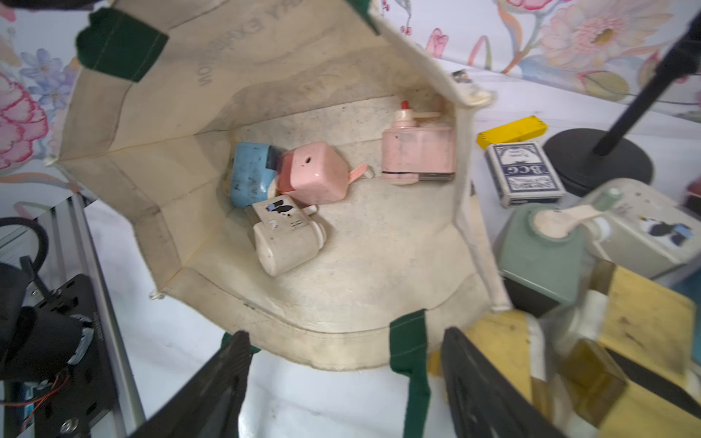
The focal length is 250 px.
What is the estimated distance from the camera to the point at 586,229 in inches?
9.79

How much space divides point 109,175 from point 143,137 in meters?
0.045

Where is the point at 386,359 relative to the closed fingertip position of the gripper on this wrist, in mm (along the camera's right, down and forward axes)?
(38, 71, 117)

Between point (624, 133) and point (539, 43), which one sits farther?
point (539, 43)

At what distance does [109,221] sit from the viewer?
42.3 centimetres

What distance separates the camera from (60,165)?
0.168m

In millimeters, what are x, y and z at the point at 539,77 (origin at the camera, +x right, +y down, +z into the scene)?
(366, -228, 453)

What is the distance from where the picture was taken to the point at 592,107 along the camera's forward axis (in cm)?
37.6

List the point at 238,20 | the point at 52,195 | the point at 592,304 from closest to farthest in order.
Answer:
1. the point at 238,20
2. the point at 592,304
3. the point at 52,195

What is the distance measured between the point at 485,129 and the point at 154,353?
53.1 cm

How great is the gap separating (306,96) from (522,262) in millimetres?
278

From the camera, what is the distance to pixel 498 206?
12.36 inches

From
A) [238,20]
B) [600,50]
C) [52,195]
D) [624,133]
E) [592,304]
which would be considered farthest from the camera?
[52,195]

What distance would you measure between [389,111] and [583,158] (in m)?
0.251

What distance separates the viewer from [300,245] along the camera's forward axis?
284 millimetres

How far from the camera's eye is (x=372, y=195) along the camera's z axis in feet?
1.088

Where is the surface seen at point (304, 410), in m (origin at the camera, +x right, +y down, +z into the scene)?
(-0.035, 0.176, 0.230)

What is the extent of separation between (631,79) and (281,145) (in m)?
0.539

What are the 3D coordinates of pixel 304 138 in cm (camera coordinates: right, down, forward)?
(-5.3, -9.3, 34.4)

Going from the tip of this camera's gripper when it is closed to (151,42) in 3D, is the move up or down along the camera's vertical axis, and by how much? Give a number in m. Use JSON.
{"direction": "up", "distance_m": 0.152}

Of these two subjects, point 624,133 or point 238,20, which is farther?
point 624,133

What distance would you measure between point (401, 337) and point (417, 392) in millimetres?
36

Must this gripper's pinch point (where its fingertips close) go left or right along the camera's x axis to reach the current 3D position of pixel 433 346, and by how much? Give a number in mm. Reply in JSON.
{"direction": "right", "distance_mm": 67}

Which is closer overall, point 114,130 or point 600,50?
point 114,130

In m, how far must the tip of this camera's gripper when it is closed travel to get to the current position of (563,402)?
0.175

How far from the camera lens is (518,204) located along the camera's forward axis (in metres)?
0.306

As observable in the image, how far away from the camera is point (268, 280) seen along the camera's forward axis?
0.280 metres
